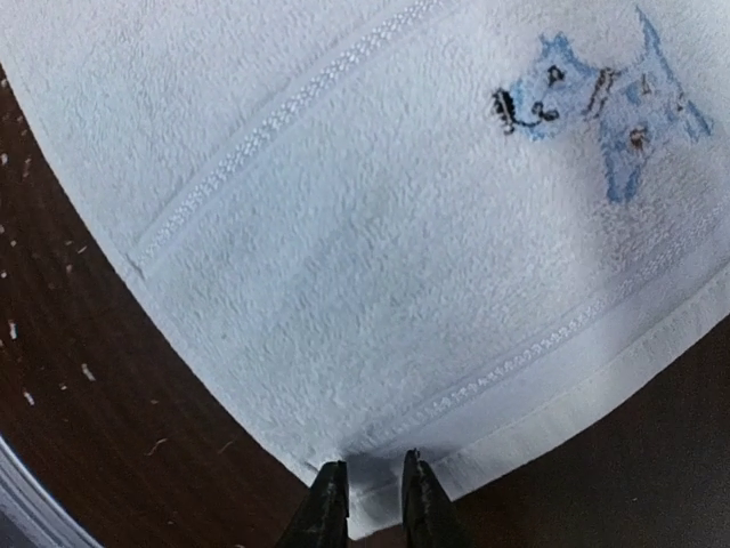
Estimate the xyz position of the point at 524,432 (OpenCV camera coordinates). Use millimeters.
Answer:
(40, 42, 91)

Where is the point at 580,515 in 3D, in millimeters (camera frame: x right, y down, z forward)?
(73, 85, 103)

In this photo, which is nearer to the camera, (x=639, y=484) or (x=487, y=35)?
(x=487, y=35)

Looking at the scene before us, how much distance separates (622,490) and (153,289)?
0.515ft

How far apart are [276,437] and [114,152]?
8.4 cm

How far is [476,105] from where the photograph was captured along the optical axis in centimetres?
6.8

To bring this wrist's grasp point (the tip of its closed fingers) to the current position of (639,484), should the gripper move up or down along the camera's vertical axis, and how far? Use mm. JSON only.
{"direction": "down", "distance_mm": 19}

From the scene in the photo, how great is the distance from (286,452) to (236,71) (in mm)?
96

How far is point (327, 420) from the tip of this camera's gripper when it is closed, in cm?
2.1

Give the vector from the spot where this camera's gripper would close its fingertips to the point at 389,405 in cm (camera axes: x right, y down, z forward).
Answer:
(0.3, -2.2, -0.2)

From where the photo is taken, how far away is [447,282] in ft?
0.260

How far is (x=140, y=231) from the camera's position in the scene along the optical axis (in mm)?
81

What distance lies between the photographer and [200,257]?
82 millimetres

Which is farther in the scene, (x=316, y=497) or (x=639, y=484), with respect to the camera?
(x=639, y=484)

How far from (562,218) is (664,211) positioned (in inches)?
1.07

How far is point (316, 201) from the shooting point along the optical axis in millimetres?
77

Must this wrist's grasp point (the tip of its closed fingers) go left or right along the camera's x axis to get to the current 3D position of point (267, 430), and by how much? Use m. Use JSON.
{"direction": "left", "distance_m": 0.029}

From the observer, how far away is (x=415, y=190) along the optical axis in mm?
75

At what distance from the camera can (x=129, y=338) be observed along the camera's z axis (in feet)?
0.300

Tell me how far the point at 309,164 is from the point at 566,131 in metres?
0.052

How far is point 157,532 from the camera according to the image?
0.127 metres

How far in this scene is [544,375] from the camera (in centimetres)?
8.5

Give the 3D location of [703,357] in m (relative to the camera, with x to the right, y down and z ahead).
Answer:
(0.095, 0.025, 0.080)

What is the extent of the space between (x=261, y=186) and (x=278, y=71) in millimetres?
24
